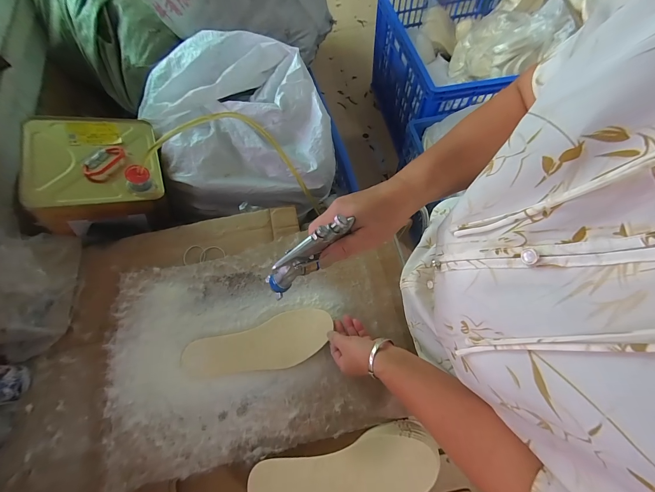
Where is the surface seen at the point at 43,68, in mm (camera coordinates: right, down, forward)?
(-898, -562, 892)

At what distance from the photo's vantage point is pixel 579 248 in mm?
199

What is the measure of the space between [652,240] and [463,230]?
0.390 ft

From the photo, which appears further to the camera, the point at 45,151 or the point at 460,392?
the point at 45,151

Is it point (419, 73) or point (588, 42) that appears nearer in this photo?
point (588, 42)

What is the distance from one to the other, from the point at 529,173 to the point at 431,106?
104.6 centimetres

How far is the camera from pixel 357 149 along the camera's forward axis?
5.153ft

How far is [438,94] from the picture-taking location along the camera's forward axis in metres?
1.06

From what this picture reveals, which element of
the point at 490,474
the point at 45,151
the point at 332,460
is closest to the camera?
the point at 490,474

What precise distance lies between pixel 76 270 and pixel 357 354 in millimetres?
639

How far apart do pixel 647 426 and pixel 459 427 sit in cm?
19.7

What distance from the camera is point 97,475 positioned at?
443mm

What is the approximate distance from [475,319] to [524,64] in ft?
4.62

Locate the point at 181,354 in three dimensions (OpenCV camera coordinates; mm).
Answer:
(-259, 193, 501)

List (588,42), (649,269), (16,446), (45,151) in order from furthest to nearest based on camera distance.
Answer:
1. (45,151)
2. (16,446)
3. (588,42)
4. (649,269)

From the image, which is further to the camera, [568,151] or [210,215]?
[210,215]

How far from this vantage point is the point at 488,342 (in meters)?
0.23

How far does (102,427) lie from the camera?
1.512 feet

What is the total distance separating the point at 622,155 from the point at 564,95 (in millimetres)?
54

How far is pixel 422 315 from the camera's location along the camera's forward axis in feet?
1.32

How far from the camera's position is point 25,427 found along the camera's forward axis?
505 millimetres

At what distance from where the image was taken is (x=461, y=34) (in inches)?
55.12

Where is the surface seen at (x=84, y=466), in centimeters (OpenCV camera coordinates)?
(-39.7, 36.0, 46.0)
